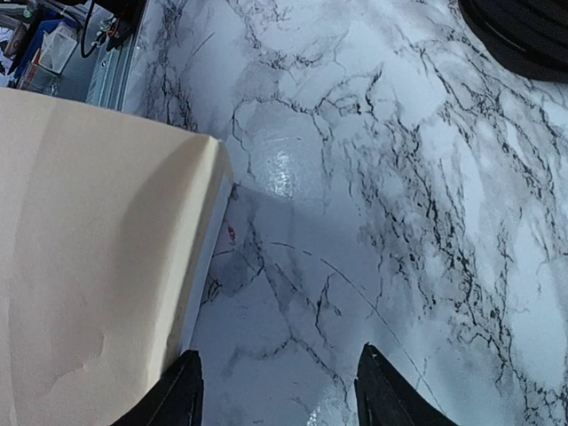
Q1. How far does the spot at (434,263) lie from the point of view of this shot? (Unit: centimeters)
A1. 11.9

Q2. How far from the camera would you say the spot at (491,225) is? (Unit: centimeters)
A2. 10.8

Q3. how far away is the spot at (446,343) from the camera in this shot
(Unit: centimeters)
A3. 10.8

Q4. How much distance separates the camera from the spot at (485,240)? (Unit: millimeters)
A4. 109

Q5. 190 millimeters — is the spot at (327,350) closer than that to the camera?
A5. yes

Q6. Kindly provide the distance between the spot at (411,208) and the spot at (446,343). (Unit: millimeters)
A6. 63

